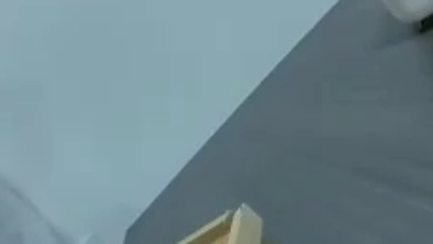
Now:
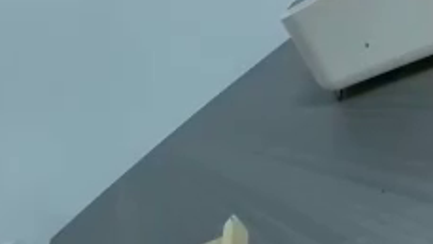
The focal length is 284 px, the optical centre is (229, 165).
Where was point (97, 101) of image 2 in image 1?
[156, 88]
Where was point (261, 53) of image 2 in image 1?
[315, 17]
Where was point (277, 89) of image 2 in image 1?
[343, 42]
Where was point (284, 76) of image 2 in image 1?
[348, 29]
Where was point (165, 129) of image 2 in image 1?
[228, 108]
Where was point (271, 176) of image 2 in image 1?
[364, 121]
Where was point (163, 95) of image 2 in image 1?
[221, 73]
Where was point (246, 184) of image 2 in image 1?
[336, 135]
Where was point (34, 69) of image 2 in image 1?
[89, 66]
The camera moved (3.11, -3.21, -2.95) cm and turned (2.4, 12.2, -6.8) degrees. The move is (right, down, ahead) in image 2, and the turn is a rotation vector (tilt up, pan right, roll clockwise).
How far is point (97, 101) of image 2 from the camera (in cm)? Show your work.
Same point in image 1: (156, 88)
Lens distortion: too large to triangulate
Depth ≈ 70.8 cm
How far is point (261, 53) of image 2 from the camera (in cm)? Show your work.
Same point in image 1: (315, 17)
Lens distortion: too large to triangulate
Depth ≈ 87.9 cm
